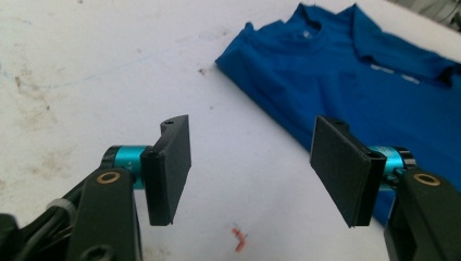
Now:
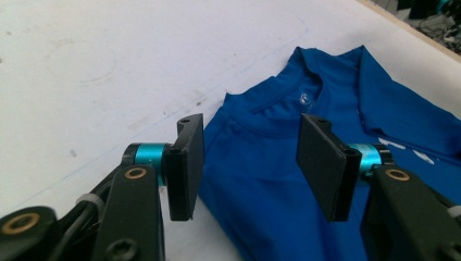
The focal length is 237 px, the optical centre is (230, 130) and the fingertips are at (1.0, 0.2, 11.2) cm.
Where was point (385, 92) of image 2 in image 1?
[376, 38]
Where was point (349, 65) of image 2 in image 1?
[344, 19]
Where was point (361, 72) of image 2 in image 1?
[354, 24]
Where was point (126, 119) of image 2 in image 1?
[173, 37]
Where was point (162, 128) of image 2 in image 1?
[199, 45]
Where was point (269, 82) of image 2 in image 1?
[278, 24]
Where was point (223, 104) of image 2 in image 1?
[244, 28]
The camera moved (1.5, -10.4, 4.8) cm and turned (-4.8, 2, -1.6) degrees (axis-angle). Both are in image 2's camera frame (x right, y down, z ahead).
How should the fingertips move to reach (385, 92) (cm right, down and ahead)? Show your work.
Same point in image 1: (376, 38)
Lens distortion: small
With the camera's turn undone = (376, 38) rotated by (4.8, -2, 1.6) degrees = (373, 21)
Parallax in y = 21 - 92 = -71 px
Pixels from centre = 21 - 130 = -109 px
Depth = (focal length * move down - pixels from centre * move ahead) / parallax = (237 * (-10.4) - (-109) * 4.8) / (-71) = (-2464.8 - (-523.2)) / (-71) = -1941.6 / (-71) = 27.3 cm
Right of the camera = (x - centre x) * depth / focal length = (385 - 230) * 27.3 / 237 = 17.9 cm
Down from the camera = (y - centre y) * depth / focal length = (92 - 130) * 27.3 / 237 = -4.4 cm
Offset = (right, down, depth) - fingertips = (17.9, -4.4, 27.3) - (1.0, 0.2, 11.2) = (16.9, -4.6, 16.1) cm
Would the fingertips close on that exact spot? no
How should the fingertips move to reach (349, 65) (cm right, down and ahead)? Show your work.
Same point in image 1: (344, 19)
Lens distortion: small
With the camera's turn undone = (344, 19) rotated by (4.8, -2, 1.6) degrees = (342, -1)
Parallax in y = -1 - 65 = -66 px
Pixels from centre = -1 - 130 = -131 px
Depth = (focal length * move down - pixels from centre * move ahead) / parallax = (237 * (-10.4) - (-131) * 4.8) / (-66) = (-2464.8 - (-628.8)) / (-66) = -1836 / (-66) = 27.8 cm
Right of the camera = (x - centre x) * depth / focal length = (349 - 230) * 27.8 / 237 = 14.0 cm
Down from the camera = (y - centre y) * depth / focal length = (65 - 130) * 27.8 / 237 = -7.6 cm
Offset = (right, down, depth) - fingertips = (14.0, -7.6, 27.8) - (1.0, 0.2, 11.2) = (13.0, -7.8, 16.6) cm
Would the fingertips close on that exact spot? no
